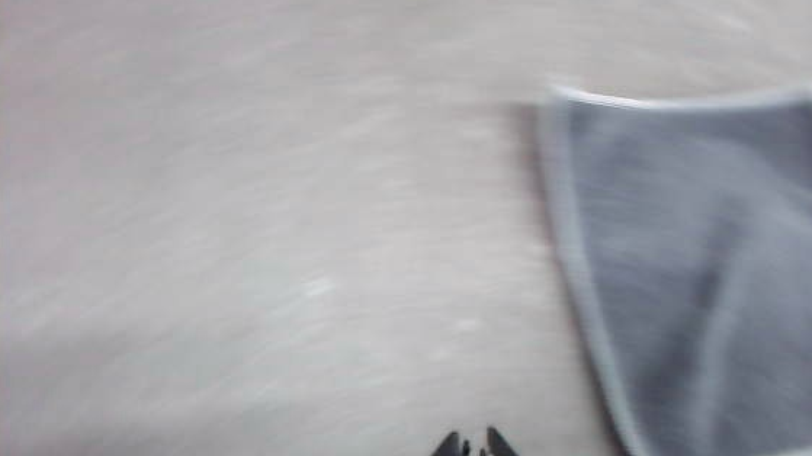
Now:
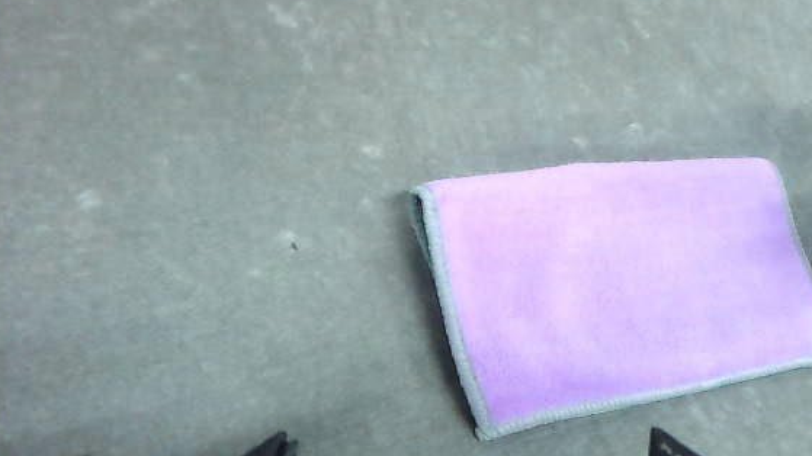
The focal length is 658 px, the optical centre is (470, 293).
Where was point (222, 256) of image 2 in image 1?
[416, 339]
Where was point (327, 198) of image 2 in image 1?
[499, 291]
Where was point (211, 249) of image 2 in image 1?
[407, 332]
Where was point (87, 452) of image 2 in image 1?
out of view
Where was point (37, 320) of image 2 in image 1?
[278, 385]
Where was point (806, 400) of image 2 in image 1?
out of view
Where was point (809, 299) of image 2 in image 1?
out of view
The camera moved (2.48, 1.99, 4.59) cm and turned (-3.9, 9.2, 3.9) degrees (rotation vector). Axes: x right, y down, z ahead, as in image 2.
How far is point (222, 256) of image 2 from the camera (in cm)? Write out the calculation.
In image 1: (416, 339)
Lens distortion: small
Without the rotation = (416, 339) rotated by (3.9, -9.2, -3.9) degrees = (309, 302)
Parallax in x = 309 − 222 = 87 px
Pixels from centre = 309 − 470 = -161 px
Depth = (focal length × move right − pixels from centre × move ahead) / parallax = (658 × 2.48 − (-161) × 4.59) / 87 = (1631.84 − (-738.99)) / 87 = 2370.83 / 87 = 27.3 cm
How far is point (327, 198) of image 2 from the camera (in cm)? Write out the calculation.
In image 1: (499, 291)
Lens distortion: small
Without the rotation = (499, 291) rotated by (3.9, -9.2, -3.9) degrees = (391, 248)
Parallax in x = 391 − 327 = 64 px
Pixels from centre = 391 − 470 = -79 px
Depth = (focal length × move right − pixels from centre × move ahead) / parallax = (658 × 2.48 − (-79) × 4.59) / 64 = (1631.84 − (-362.61)) / 64 = 1994.45 / 64 = 31.2 cm
